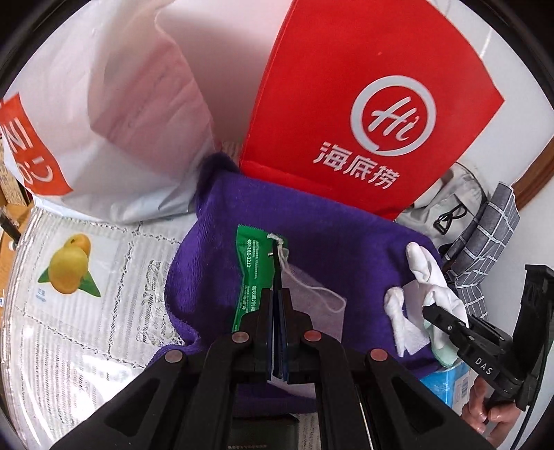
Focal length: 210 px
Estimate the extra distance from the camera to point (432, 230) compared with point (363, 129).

0.115m

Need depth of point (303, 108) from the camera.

0.144m

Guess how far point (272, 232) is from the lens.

0.214m

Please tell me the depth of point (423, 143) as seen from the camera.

0.152m

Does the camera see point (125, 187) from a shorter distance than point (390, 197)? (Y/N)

Y

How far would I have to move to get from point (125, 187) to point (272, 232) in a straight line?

0.143m

